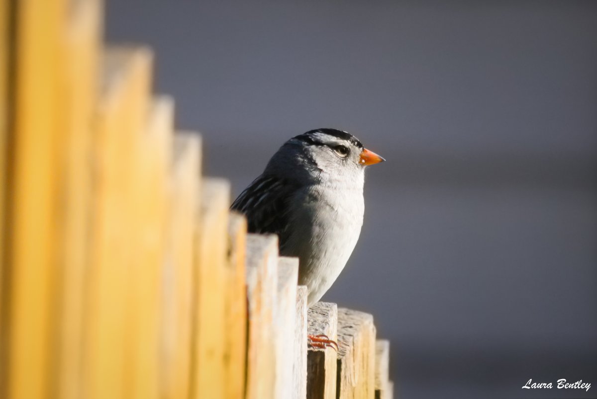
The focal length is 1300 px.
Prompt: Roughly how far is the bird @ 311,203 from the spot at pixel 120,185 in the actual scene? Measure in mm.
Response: 278 mm.

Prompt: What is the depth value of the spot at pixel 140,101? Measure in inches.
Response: 11.3 in.

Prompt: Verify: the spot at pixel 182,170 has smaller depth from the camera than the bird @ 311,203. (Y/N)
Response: Y.

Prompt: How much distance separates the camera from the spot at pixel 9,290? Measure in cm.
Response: 27.4 cm.

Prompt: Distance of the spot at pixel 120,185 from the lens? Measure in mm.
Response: 283 mm.

